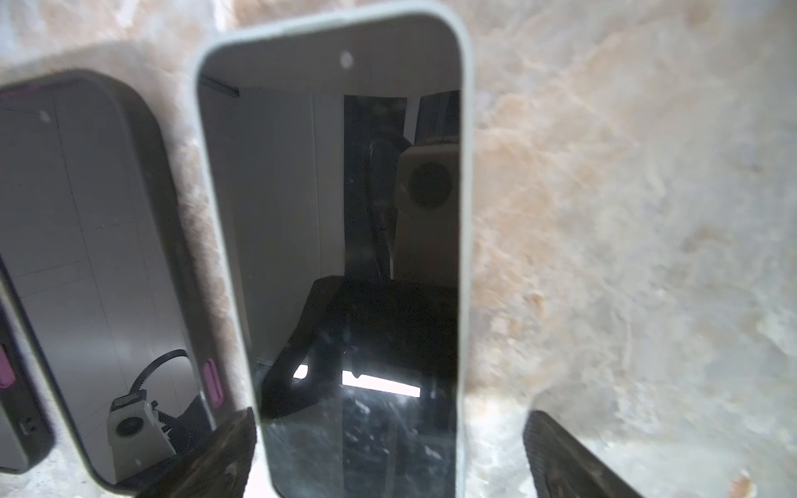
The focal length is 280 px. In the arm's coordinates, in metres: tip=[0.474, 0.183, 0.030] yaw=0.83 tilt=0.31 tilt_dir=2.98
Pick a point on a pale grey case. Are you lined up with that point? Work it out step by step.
Pale grey case: at (465, 215)
Spot straight below the gripper: (382, 424)
Gap right in the picture ≈ 0.024 m
Gap up in the picture ≈ 0.067 m
Picture right, in the arm's axes = (cos(yaw), sin(yaw)) = (cos(0.83), sin(0.83)) = (0.675, 0.738)
Picture up, in the arm's axes = (-sin(yaw), cos(yaw)) = (-0.738, 0.675)
Move = gap right × picture right + gap up × picture up = 0.024 × (0.675, 0.738) + 0.067 × (-0.738, 0.675) = (-0.033, 0.063) m
Target = tip + move = (0.474, 0.183) + (-0.033, 0.063) = (0.441, 0.246) m
Length of the move = √((-0.033)² + 0.063²) = 0.071 m
Lined up (within 0.02 m)? 0.071 ≥ 0.02, so no
